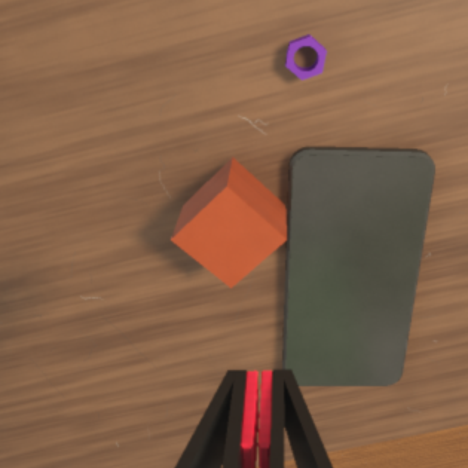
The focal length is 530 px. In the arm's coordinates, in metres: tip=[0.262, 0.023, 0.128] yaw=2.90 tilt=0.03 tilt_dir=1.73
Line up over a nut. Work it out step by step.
Nut: at (311, 69)
Going straight down, the gripper lands at: (268, 136)
Gap right in the picture ~ 0.019 m
Gap up in the picture ~ 0.032 m
Picture right, in the arm's axes = (cos(yaw), sin(yaw)) = (cos(2.90), sin(2.90)) = (-0.971, 0.239)
Picture up, in the arm's axes = (-sin(yaw), cos(yaw)) = (-0.239, -0.971)
Move = gap right * picture right + gap up * picture up = 0.019 * (-0.971, 0.239) + 0.032 * (-0.239, -0.971) = (-0.026, -0.027) m
Goal = tip + move = (0.262, 0.023) + (-0.026, -0.027) = (0.236, -0.004) m
Length of the move = sqrt((-0.026)**2 + (-0.027)**2) = 0.037 m
Lined up before moving (within 0.02 m)? 0.037 >= 0.02, so no
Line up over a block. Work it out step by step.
Block: at (231, 223)
Going straight down, the gripper lands at: (268, 136)
Gap right in the picture ~ -0.017 m
Gap up in the picture ~ -0.028 m
Picture right, in the arm's axes = (cos(yaw), sin(yaw)) = (cos(2.90), sin(2.90)) = (-0.971, 0.239)
Picture up, in the arm's axes = (-sin(yaw), cos(yaw)) = (-0.239, -0.971)
Move = gap right * picture right + gap up * picture up = -0.017 * (-0.971, 0.239) + (-0.028) * (-0.239, -0.971) = (0.023, 0.023) m
Goal = tip + move = (0.262, 0.023) + (0.023, 0.023) = (0.285, 0.046) m
Length of the move = sqrt(0.023**2 + 0.023**2) = 0.033 m
Lined up before moving (within 0.02 m)? 0.033 >= 0.02, so no
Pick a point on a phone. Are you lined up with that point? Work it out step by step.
Phone: at (352, 262)
Going straight down, the gripper lands at: (268, 136)
Gap right in the picture ~ 0.042 m
Gap up in the picture ~ -0.065 m
Picture right, in the arm's axes = (cos(yaw), sin(yaw)) = (cos(2.90), sin(2.90)) = (-0.971, 0.239)
Picture up, in the arm's axes = (-sin(yaw), cos(yaw)) = (-0.239, -0.971)
Move = gap right * picture right + gap up * picture up = 0.042 * (-0.971, 0.239) + (-0.065) * (-0.239, -0.971) = (-0.025, 0.073) m
Goal = tip + move = (0.262, 0.023) + (-0.025, 0.073) = (0.237, 0.096) m
Length of the move = sqrt((-0.025)**2 + 0.073**2) = 0.077 m
Lined up (within 0.02 m)? 0.077 >= 0.02, so no
